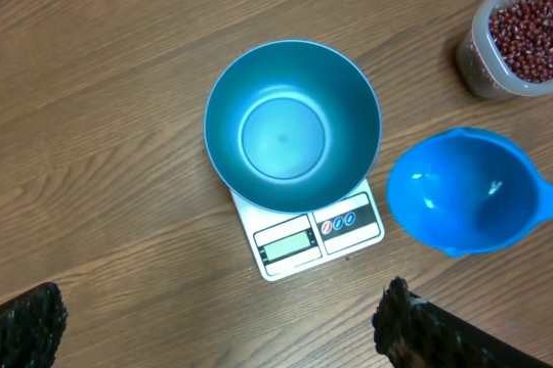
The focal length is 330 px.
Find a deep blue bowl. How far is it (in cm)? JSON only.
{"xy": [293, 117], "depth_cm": 37.9}
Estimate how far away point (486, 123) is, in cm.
40.7
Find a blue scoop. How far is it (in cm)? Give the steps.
Position in the image: (470, 195)
Endpoints: (431, 137), (504, 248)
Size in pixels = √((504 − 431)² + (248 − 137)²) = 133 px
True size ≈ 9.0 cm
Distance from the camera = focal length × true size / size in pixels = 330 × 9.0 / 133 = 22.3 cm
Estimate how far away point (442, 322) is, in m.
0.07
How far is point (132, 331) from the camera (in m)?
0.40
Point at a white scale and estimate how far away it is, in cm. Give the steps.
Position in the image: (298, 241)
Endpoints: (248, 238), (372, 194)
Size in pixels = √((372 − 248)² + (238 − 194)²) = 132 px
True size ≈ 15.2 cm
Distance from the camera = focal length × true size / size in pixels = 330 × 15.2 / 132 = 38.0 cm
